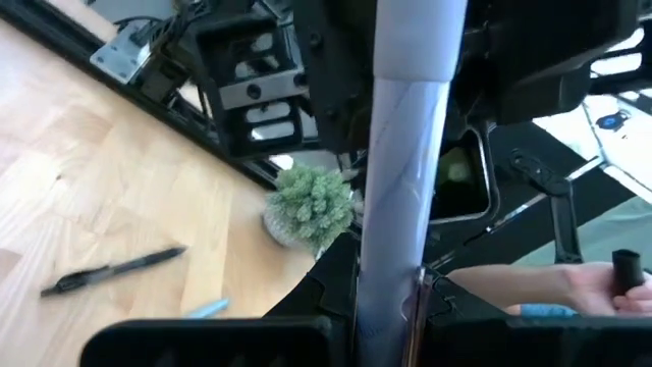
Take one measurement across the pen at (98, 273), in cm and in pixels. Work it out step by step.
Physical size ≈ 14.1 cm
Edge pixels: (41, 291), (184, 247)
Apparent size = sqrt((184 - 41)^2 + (291 - 247)^2) = 150 px
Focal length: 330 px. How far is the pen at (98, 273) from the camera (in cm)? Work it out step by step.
Depth = focal length * physical size / apparent size = 330 * 14.1 / 150 = 31.0 cm
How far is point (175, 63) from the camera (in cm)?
48.5
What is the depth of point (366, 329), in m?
0.07
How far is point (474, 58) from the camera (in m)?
0.12
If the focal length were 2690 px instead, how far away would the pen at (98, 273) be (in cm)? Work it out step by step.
Depth = focal length * physical size / apparent size = 2690 * 14.1 / 150 = 252.9 cm
